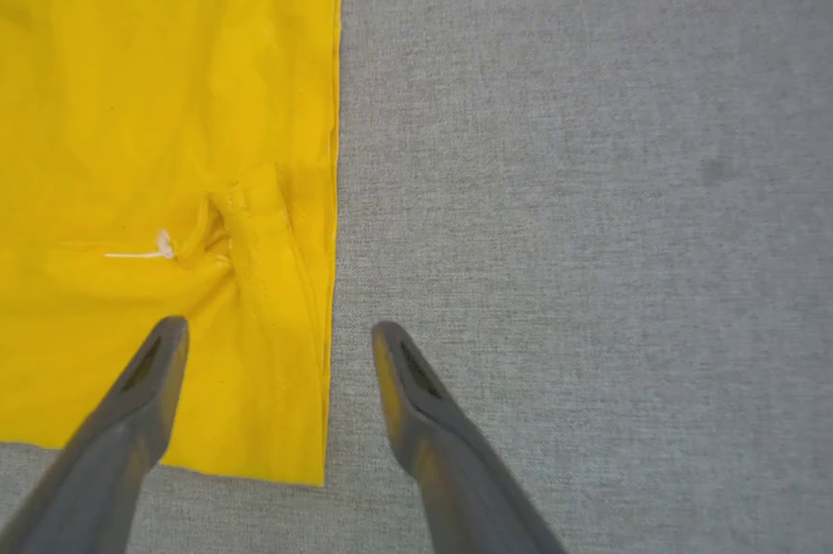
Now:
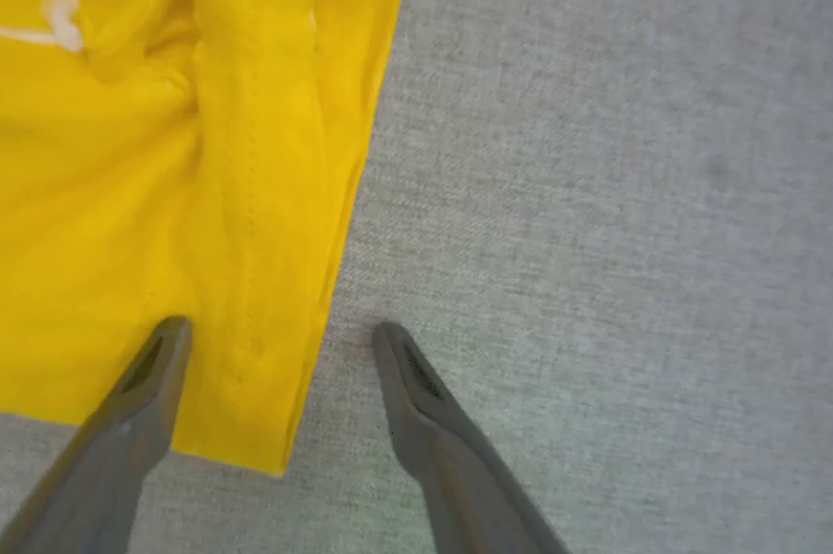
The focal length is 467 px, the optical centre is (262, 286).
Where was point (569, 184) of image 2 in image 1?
[471, 268]
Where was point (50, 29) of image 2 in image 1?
[158, 250]
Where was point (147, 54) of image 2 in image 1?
[205, 250]
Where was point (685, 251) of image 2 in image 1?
[573, 294]
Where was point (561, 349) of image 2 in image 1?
[499, 377]
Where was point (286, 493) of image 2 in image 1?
[326, 506]
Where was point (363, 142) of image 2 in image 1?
[331, 270]
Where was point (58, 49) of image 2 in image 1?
[162, 258]
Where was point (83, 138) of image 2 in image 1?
[176, 298]
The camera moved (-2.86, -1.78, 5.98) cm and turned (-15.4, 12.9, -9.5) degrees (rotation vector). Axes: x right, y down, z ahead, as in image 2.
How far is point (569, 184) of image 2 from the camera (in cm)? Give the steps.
Same point in image 1: (471, 268)
Lens distortion: small
Without the rotation = (471, 268) rotated by (15.4, -12.9, 9.5) degrees = (370, 170)
Shift in x = 370 − 569 = -199 px
Pixels from centre = 370 − 262 = 108 px
Depth = (focal length × move right − pixels from centre × move ahead) / shift = (467 × (-2.86) − 108 × 5.98) / (-199) = (-1335.62 − 645.84) / (-199) = -1981.46 / (-199) = 10.0 cm
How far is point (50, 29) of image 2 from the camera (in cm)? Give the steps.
Same point in image 1: (158, 250)
Lens distortion: small
Without the rotation = (158, 250) rotated by (15.4, -12.9, 9.5) degrees = (48, 80)
Shift in y = 80 − 29 = 51 px
Pixels from centre = 80 − 286 = -206 px
Depth = (focal length × move down − pixels from centre × move ahead) / shift = (467 × (-1.78) − (-206) × 5.98) / 51 = (-831.26 − (-1231.88)) / 51 = 400.62 / 51 = 7.9 cm
